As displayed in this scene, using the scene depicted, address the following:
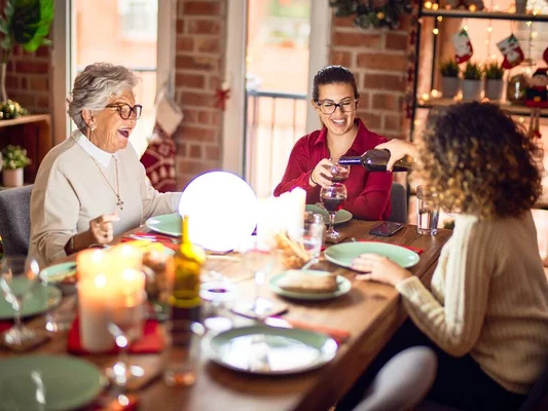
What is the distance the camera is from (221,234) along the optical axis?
2338 mm

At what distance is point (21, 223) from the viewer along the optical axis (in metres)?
2.68

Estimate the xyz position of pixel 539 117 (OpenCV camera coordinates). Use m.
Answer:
(1.17, -0.39, 3.69)

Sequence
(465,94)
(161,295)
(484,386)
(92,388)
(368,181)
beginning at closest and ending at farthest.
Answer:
(92,388) < (161,295) < (484,386) < (368,181) < (465,94)

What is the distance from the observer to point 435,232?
8.87ft

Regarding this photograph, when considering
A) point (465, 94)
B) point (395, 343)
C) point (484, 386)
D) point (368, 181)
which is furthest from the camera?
point (465, 94)

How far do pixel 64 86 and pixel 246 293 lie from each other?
2.89 meters

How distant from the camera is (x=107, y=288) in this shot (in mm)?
1605

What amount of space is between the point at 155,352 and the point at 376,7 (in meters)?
2.55

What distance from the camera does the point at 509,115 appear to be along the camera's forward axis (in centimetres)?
210

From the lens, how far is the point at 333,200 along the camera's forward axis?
2.53 metres

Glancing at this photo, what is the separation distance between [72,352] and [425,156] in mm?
956

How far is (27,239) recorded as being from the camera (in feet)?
8.84

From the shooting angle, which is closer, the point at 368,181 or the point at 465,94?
the point at 368,181

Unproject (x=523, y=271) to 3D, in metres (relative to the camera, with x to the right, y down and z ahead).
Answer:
(0.59, 0.16, 1.96)

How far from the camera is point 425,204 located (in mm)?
2642

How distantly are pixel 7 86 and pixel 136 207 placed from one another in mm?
2201

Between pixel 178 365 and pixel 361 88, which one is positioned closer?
pixel 178 365

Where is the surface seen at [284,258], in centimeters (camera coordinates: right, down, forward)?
(3, 14, 223)

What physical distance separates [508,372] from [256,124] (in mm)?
2632

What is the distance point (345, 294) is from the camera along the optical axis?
2.06m

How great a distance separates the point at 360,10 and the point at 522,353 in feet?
7.24
